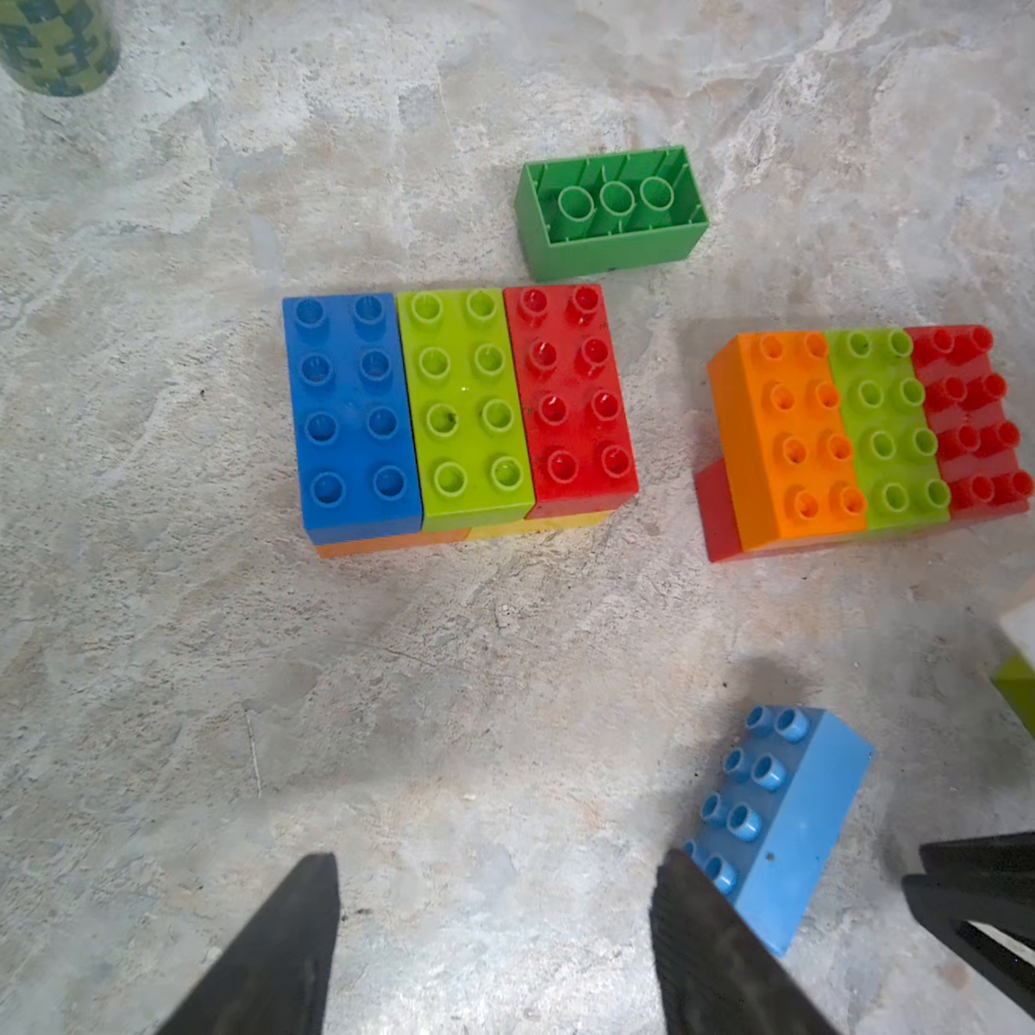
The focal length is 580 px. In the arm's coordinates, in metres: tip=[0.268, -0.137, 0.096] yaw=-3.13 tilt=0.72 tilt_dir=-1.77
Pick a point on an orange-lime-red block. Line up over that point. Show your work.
Orange-lime-red block: at (787, 443)
Going straight down, the gripper lands at: (446, 786)
Gap right in the image ~ 0.097 m
Gap up in the image ~ 0.094 m
Image right, in the arm's axes = (cos(yaw), sin(yaw)) = (cos(-3.13), sin(-3.13)) = (-1.000, -0.012)
Image up, in the arm's axes = (-sin(yaw), cos(yaw)) = (0.012, -1.000)
Move = gap right * image right + gap up * image up = 0.097 * (-1.000, -0.012) + 0.094 * (0.012, -1.000) = (-0.096, -0.095) m
Goal = tip + move = (0.268, -0.137) + (-0.096, -0.095) = (0.172, -0.232) m
Length of the move = sqrt((-0.096)**2 + (-0.095)**2) = 0.135 m
Lined up before moving (within 0.02 m)? 0.135 >= 0.02, so no
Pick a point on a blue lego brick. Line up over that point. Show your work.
Blue lego brick: at (355, 443)
Going straight down, the gripper lands at: (446, 786)
Gap right in the image ~ -0.030 m
Gap up in the image ~ 0.087 m
Image right, in the arm's axes = (cos(yaw), sin(yaw)) = (cos(-3.13), sin(-3.13)) = (-1.000, -0.012)
Image up, in the arm's axes = (-sin(yaw), cos(yaw)) = (0.012, -1.000)
Move = gap right * image right + gap up * image up = -0.030 * (-1.000, -0.012) + 0.087 * (0.012, -1.000) = (0.031, -0.087) m
Goal = tip + move = (0.268, -0.137) + (0.031, -0.087) = (0.299, -0.224) m
Length of the move = sqrt(0.031**2 + (-0.087)**2) = 0.092 m
Lined up before moving (within 0.02 m)? 0.092 >= 0.02, so no
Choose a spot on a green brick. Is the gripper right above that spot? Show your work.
Green brick: at (453, 325)
Going straight down, the gripper lands at: (446, 786)
Gap right in the image ~ -0.005 m
Gap up in the image ~ 0.123 m
Image right, in the arm's axes = (cos(yaw), sin(yaw)) = (cos(-3.13), sin(-3.13)) = (-1.000, -0.012)
Image up, in the arm's axes = (-sin(yaw), cos(yaw)) = (0.012, -1.000)
Move = gap right * image right + gap up * image up = -0.005 * (-1.000, -0.012) + 0.123 * (0.012, -1.000) = (0.006, -0.123) m
Goal = tip + move = (0.268, -0.137) + (0.006, -0.123) = (0.274, -0.260) m
Length of the move = sqrt(0.006**2 + (-0.123)**2) = 0.123 m
Lined up (within 0.02 m)? 0.123 >= 0.02, so no
